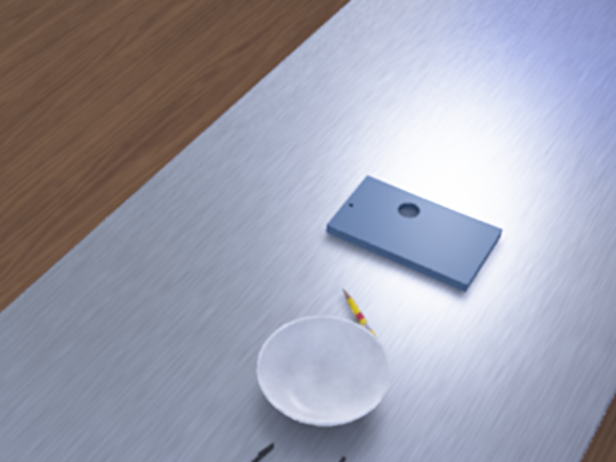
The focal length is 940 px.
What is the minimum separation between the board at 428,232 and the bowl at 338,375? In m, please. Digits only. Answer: 0.147
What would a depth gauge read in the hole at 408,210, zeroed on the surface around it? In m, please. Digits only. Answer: 0.011
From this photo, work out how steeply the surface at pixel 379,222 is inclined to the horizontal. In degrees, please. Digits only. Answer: 0
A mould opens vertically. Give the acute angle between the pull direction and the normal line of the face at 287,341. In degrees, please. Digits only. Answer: 55
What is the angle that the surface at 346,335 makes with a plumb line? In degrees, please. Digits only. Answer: 35
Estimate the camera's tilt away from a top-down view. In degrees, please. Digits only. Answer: 44
